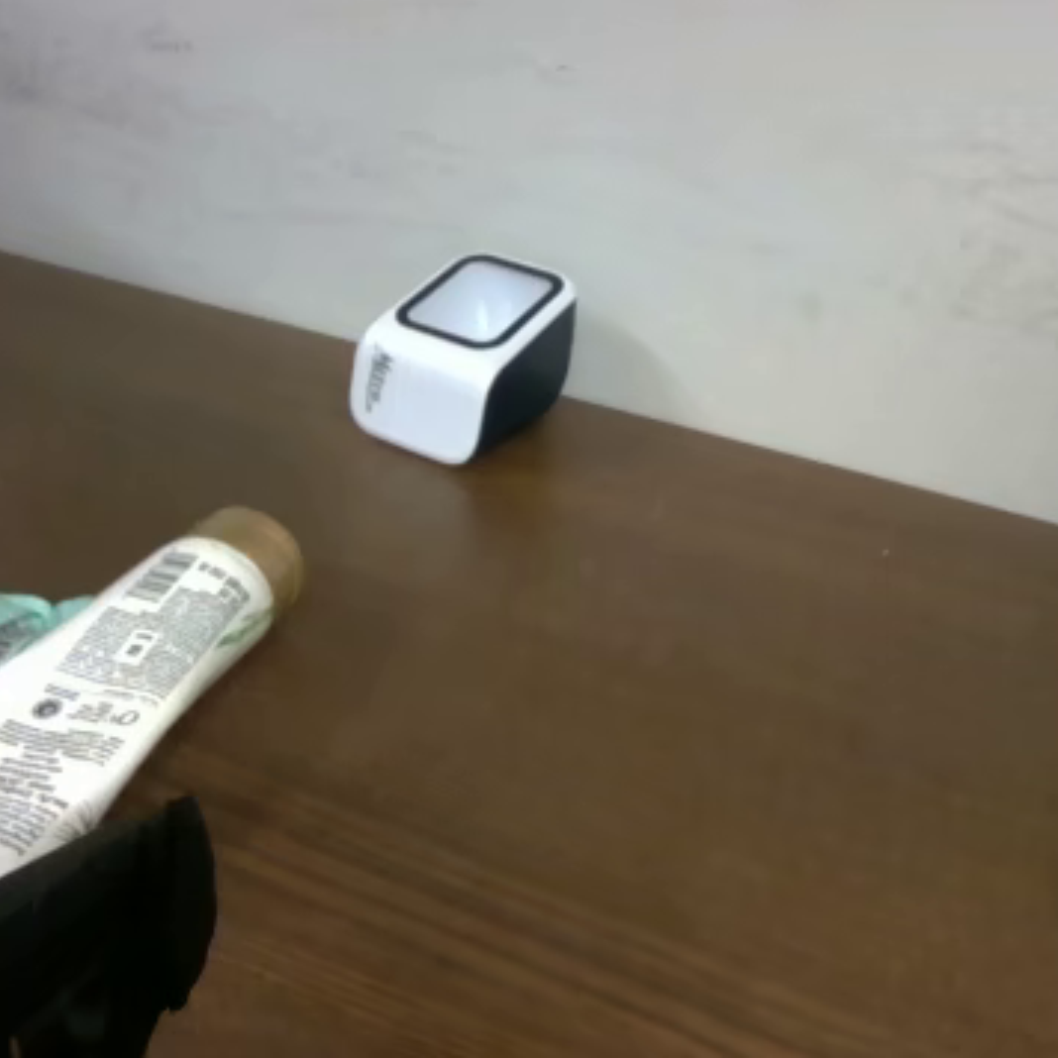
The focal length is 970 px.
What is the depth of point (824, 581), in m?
0.505
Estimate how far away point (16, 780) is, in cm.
26.6
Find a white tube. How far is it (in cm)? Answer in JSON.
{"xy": [4, 777], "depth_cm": 26.7}
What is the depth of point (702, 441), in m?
0.636
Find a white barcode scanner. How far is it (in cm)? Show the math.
Position in the image: (459, 372)
Endpoints: (373, 432), (569, 283)
Size in pixels = sqrt((569 - 373)^2 + (432 - 283)^2) = 246 px
Real size: about 14.6 cm
Distance = focal length * real size / size in pixels = 970 * 14.6 / 246 = 57.6 cm
